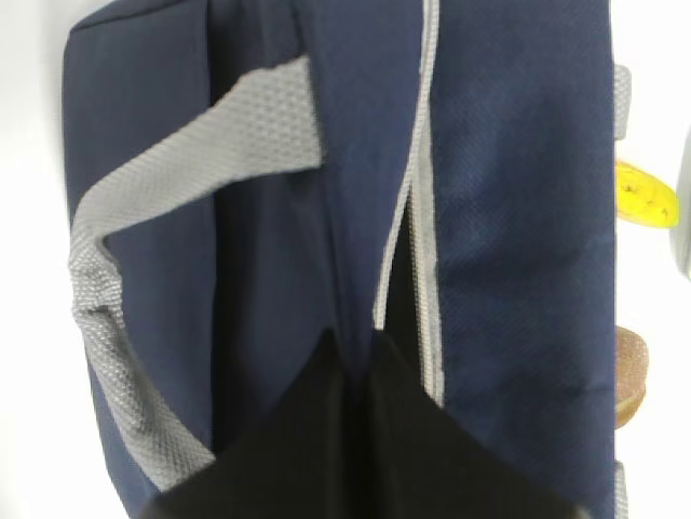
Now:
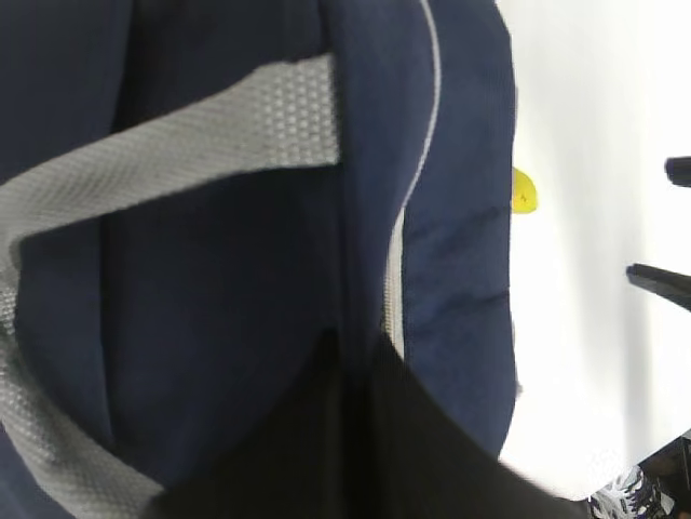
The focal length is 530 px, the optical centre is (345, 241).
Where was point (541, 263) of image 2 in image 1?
[676, 282]
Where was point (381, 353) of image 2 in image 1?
on the gripper
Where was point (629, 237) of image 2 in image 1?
out of view
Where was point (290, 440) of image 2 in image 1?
on the gripper
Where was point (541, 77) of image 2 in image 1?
[686, 81]
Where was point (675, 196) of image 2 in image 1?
out of view
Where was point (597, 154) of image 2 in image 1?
out of view
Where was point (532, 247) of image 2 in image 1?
[667, 264]
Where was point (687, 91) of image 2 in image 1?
out of view
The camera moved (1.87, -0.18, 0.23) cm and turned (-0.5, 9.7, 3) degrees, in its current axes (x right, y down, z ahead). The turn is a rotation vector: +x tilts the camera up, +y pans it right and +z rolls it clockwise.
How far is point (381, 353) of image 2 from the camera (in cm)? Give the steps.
Same point in image 1: it moves with the camera, so can't triangulate
Depth by eye ≈ 10.4 cm
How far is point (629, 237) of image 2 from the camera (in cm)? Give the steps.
Same point in image 1: out of view, so can't triangulate
Depth by eye ≈ 52.5 cm
